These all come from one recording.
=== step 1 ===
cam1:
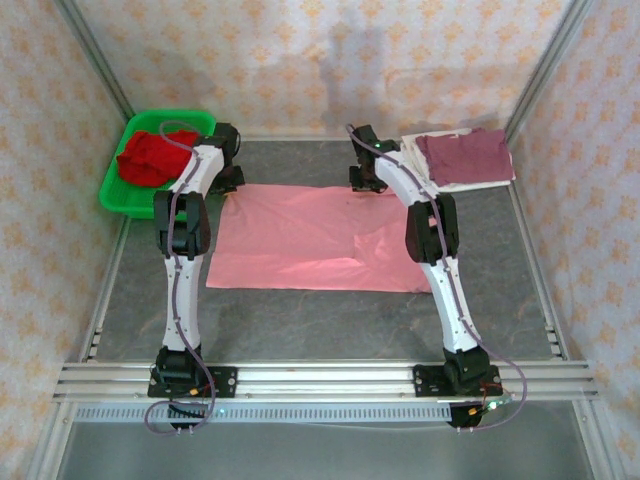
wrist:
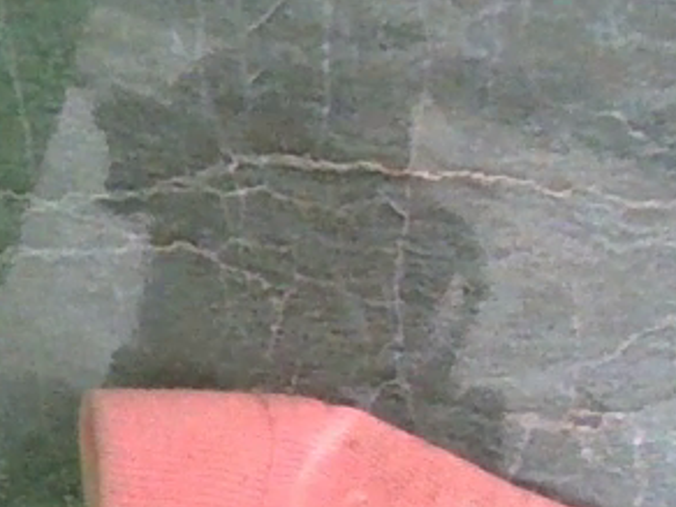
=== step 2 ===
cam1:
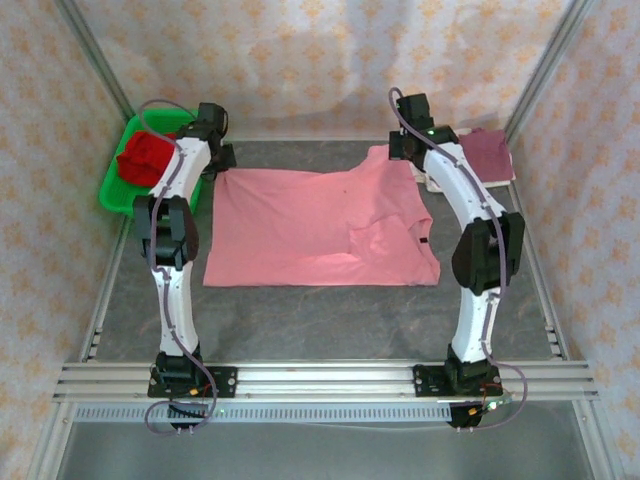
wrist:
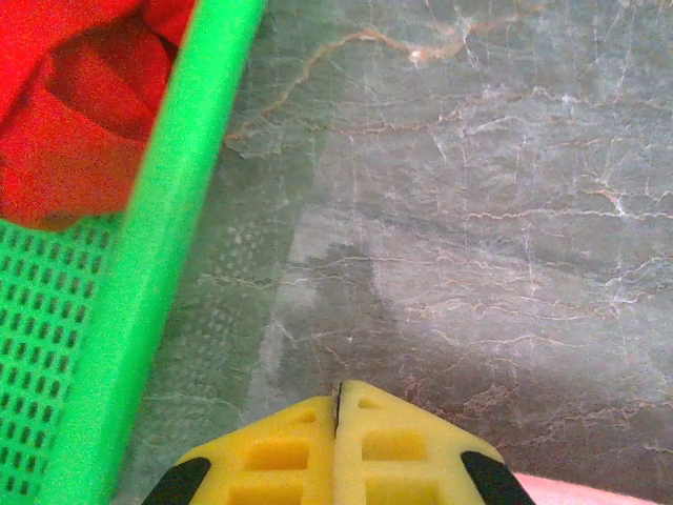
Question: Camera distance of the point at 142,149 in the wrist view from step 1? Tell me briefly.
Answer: That's 8.5 cm.

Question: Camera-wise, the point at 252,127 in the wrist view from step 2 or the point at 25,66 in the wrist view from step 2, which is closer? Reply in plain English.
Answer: The point at 25,66 in the wrist view from step 2, by the look of it.

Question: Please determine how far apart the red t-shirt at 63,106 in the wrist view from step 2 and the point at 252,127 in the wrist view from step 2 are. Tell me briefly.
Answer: Roughly 7.9 cm.

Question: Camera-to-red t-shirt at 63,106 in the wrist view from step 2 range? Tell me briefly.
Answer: Close to 13.1 cm.

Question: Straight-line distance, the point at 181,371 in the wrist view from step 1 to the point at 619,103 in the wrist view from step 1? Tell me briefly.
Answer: Looks like 4.7 cm.

